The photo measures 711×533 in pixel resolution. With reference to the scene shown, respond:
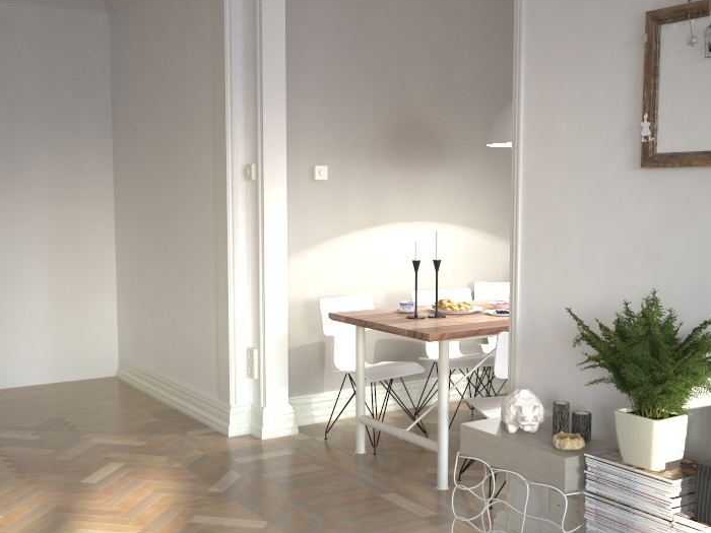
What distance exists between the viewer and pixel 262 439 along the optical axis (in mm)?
4987

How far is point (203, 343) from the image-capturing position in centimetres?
538

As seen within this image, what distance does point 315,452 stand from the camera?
4.75 metres

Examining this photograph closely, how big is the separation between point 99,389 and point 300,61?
108 inches

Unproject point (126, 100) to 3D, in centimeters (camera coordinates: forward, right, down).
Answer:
(631, -161, -117)

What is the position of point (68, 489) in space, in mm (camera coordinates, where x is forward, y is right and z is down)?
(4134, -1330, 1036)

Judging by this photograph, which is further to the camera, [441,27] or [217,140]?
[441,27]

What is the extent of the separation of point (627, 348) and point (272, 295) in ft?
9.12

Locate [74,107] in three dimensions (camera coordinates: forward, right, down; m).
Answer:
(6.44, -2.01, -1.14)

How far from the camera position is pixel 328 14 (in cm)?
526

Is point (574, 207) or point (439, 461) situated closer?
point (574, 207)

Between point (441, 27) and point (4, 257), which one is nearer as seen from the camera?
point (441, 27)

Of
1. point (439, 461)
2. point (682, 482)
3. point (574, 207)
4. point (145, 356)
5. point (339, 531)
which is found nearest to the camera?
point (682, 482)

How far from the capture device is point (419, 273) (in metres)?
5.76

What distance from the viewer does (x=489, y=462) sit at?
9.82ft

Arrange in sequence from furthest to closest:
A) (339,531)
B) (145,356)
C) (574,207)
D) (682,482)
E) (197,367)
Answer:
(145,356)
(197,367)
(339,531)
(574,207)
(682,482)

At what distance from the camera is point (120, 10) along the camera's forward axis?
20.8 ft

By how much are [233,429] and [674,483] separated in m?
3.05

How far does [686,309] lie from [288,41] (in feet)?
10.3

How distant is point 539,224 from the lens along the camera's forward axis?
10.4 feet

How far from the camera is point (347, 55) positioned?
535cm

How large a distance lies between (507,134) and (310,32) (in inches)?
53.9

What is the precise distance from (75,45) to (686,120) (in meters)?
4.92
